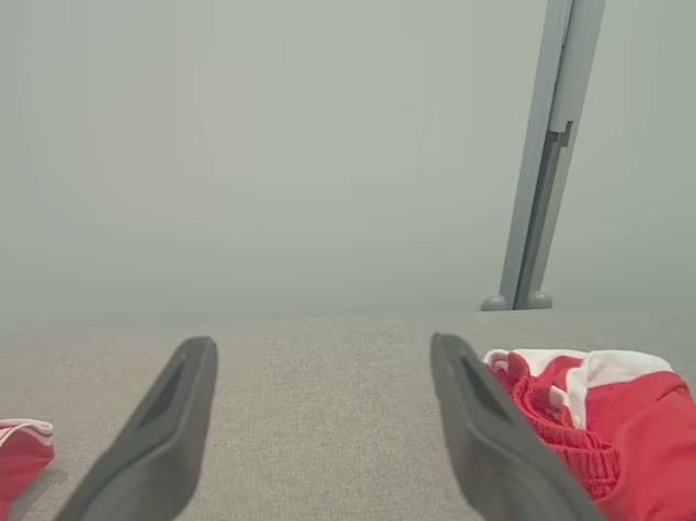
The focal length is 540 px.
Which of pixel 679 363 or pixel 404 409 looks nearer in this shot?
pixel 404 409

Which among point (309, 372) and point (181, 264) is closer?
point (309, 372)

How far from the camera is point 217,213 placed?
0.742m

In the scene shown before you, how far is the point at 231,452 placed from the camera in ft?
1.107

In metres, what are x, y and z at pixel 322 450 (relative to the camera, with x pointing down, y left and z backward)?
(0.123, 0.016, -0.339)

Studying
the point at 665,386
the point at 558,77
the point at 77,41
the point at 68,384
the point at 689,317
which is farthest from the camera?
the point at 558,77

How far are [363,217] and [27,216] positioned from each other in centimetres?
45.1

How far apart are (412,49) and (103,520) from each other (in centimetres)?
70.8

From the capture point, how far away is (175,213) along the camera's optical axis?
734mm

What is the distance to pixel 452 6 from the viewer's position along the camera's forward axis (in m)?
0.684

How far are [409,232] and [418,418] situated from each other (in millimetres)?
452

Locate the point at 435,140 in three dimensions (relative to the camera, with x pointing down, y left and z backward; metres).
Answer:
(-0.160, -0.118, -0.745)

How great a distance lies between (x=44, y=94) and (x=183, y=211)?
8.36 inches

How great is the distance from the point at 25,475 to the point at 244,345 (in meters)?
0.206

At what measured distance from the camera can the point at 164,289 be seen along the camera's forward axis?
77.4 centimetres

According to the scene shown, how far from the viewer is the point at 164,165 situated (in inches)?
27.90

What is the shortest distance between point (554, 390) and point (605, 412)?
0.042 m

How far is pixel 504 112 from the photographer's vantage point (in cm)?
74.4

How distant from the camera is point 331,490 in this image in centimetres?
30.7

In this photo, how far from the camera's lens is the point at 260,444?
343mm

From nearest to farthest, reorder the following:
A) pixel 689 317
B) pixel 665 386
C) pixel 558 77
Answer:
1. pixel 665 386
2. pixel 689 317
3. pixel 558 77

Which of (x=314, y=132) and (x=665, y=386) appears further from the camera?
(x=314, y=132)

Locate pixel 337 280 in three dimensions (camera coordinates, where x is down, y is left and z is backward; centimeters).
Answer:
(3.1, 1.6, -80.7)
